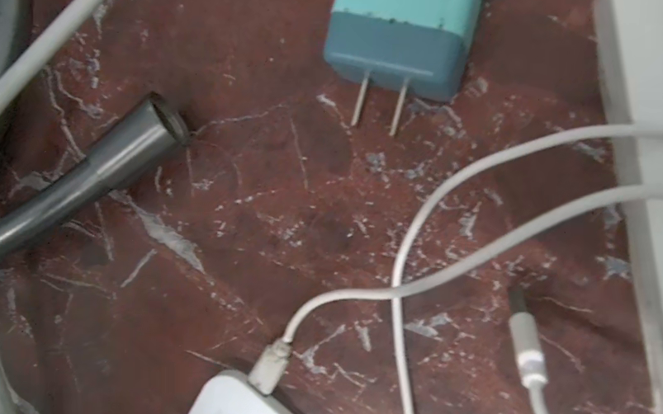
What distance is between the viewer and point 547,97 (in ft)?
0.595

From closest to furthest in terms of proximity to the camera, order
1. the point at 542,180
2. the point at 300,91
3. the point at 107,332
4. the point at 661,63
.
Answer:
the point at 661,63 < the point at 542,180 < the point at 300,91 < the point at 107,332

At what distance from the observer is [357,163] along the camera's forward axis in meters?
0.198

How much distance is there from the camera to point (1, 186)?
24.6cm

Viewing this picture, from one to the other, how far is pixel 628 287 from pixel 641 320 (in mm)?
11

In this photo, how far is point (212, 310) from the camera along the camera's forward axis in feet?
0.697

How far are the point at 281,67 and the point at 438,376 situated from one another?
0.384ft

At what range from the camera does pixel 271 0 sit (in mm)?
211

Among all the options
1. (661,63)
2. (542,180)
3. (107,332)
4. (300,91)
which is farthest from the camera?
(107,332)

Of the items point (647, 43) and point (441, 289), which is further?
point (441, 289)

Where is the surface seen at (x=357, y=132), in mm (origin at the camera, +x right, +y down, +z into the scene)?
(8, -24, 199)

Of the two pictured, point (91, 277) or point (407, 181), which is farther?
point (91, 277)

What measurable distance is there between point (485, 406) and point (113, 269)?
0.502 ft

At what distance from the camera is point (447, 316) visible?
0.613 ft

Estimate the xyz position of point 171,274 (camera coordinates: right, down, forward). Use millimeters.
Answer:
(-64, 25, 218)

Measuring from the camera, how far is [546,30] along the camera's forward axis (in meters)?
0.182

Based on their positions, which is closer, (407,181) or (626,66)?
(626,66)

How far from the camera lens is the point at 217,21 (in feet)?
0.712

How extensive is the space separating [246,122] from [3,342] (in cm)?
14.9

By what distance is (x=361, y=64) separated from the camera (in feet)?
0.571

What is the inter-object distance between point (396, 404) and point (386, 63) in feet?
0.347

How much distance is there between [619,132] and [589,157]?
2.3 centimetres

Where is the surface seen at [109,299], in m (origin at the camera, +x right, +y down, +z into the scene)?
(-0.093, 0.037, 0.227)
